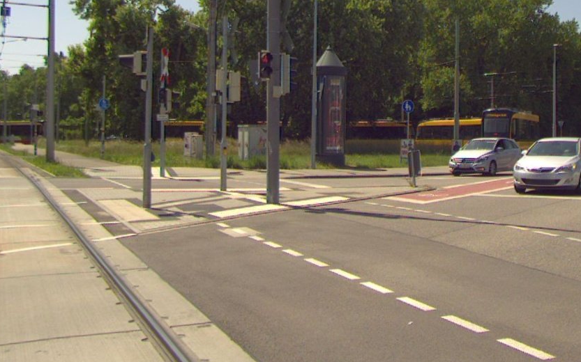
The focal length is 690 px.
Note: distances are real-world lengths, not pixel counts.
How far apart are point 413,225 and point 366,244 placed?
175 centimetres

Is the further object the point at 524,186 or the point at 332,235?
the point at 524,186

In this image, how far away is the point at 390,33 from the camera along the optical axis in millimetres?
51677

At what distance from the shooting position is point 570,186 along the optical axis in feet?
58.3

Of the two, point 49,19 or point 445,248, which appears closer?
point 445,248

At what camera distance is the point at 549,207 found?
13.2m

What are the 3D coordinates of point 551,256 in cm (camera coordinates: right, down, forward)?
(316, 88, 827)

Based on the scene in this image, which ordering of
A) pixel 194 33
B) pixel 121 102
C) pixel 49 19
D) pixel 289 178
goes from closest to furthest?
pixel 289 178
pixel 49 19
pixel 194 33
pixel 121 102

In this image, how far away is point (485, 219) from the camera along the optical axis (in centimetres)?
1127

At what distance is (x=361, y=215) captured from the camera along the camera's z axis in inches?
476

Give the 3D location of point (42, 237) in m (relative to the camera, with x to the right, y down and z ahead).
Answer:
(-3.51, 0.76, 10.03)

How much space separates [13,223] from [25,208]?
7.30ft

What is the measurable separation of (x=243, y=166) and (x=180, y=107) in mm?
44623

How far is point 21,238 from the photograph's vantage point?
9.84 metres

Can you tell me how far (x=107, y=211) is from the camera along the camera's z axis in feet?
42.7

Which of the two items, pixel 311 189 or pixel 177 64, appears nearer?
pixel 311 189

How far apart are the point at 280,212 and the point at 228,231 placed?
232 centimetres

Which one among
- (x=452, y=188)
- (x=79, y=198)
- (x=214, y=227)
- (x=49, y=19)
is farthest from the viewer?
(x=49, y=19)

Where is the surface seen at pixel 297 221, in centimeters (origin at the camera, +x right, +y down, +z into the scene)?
(12, 62, 1143)

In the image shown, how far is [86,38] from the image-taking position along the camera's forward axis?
2232 inches

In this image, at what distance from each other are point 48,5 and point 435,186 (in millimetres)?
21897

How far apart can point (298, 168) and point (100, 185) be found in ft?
31.7

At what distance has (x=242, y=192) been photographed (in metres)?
16.4
